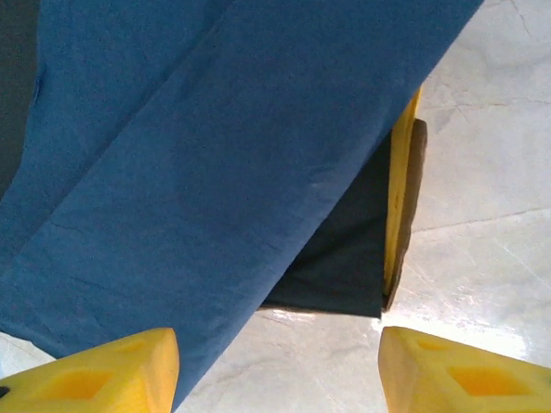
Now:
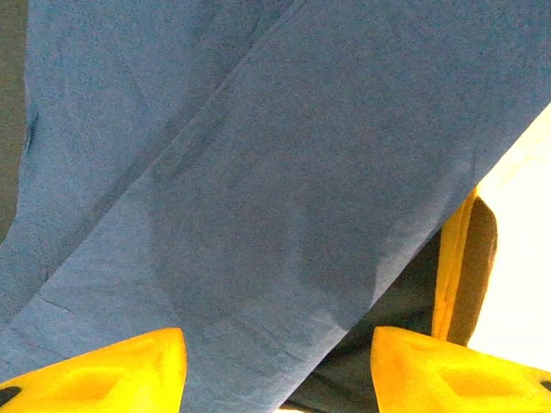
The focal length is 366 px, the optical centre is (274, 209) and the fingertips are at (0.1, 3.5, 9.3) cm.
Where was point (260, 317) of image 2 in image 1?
[246, 217]
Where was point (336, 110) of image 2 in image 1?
[303, 43]
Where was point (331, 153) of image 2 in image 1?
[300, 76]
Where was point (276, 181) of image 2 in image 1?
[257, 102]
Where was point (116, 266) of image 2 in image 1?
[121, 188]
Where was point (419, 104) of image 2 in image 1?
[365, 33]
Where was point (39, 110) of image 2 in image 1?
[48, 65]
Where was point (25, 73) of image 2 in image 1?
[37, 30]
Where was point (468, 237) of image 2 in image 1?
[411, 148]
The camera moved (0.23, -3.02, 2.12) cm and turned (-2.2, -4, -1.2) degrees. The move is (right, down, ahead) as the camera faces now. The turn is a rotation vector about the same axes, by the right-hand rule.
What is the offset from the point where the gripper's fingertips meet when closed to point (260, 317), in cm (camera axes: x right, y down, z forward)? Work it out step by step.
Match in image 1: (246, 217)
Lens distortion: small
Corrected for the turn = (246, 217) rotated by (2.2, 4, 1.2) degrees = (272, 203)
Shift in y = 203 - 317 = -114 px
Pixels from centre = 203 - 209 = -6 px
Depth = (focal length * move down - pixels from centre * move ahead) / shift = (366 * (-3.02) - (-6) * 2.12) / (-114) = (-1105.32 - (-12.72)) / (-114) = -1092.6 / (-114) = 9.6 cm
Right of the camera = (x - centre x) * depth / focal length = (260 - 274) * 9.6 / 366 = -0.4 cm
Down from the camera = (y - centre y) * depth / focal length = (317 - 209) * 9.6 / 366 = 2.8 cm
Offset = (right, down, depth) - fingertips = (-0.4, 2.8, 9.6) - (0.1, 3.5, 9.3) = (-0.5, -0.7, 0.3) cm
If I closed now, would that point be between the fingertips? maybe
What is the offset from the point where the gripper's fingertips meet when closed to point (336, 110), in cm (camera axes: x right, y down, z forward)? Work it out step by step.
Match in image 1: (303, 43)
Lens distortion: small
Corrected for the turn = (303, 43) rotated by (2.2, 4, 1.2) degrees = (333, 25)
Shift in y = 25 - 110 = -85 px
Pixels from centre = 25 - 209 = -184 px
Depth = (focal length * move down - pixels from centre * move ahead) / shift = (366 * (-3.02) - (-184) * 2.12) / (-85) = (-1105.32 - (-390.08)) / (-85) = -715.24 / (-85) = 8.4 cm
Right of the camera = (x - centre x) * depth / focal length = (336 - 274) * 8.4 / 366 = 1.4 cm
Down from the camera = (y - centre y) * depth / focal length = (110 - 209) * 8.4 / 366 = -2.3 cm
Offset = (right, down, depth) - fingertips = (1.4, -2.3, 8.4) - (0.1, 3.5, 9.3) = (1.3, -5.8, -0.9) cm
If I closed now, would that point be between the fingertips? no
